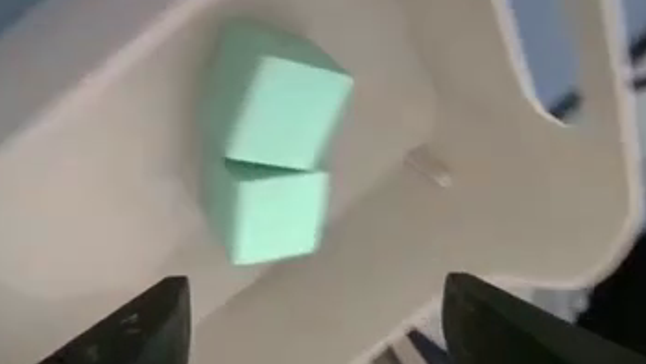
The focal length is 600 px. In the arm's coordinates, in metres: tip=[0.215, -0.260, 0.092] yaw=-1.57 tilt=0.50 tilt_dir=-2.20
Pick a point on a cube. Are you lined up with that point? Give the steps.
Cube: pixel (277, 84)
Where the gripper would land: (165, 92)
Offset right in the image ≈ 0.024 m
Offset up in the image ≈ 0.010 m
Image right, in the arm's axes = (cos(yaw), sin(yaw)) = (cos(-1.57), sin(-1.57)) = (0.001, -1.000)
Image up, in the arm's axes = (-sin(yaw), cos(yaw)) = (1.000, 0.001)
Move = offset right × image right + offset up × image up = 0.024 × (0.001, -1.000) + 0.010 × (1.000, 0.001) = (0.010, -0.024) m
New position = tip + move = (0.215, -0.260) + (0.010, -0.024) = (0.225, -0.284) m
Length of the move = √(0.010² + (-0.024)²) = 0.026 m
Lined up (within 0.02 m)? 0.026 ≥ 0.02, so no
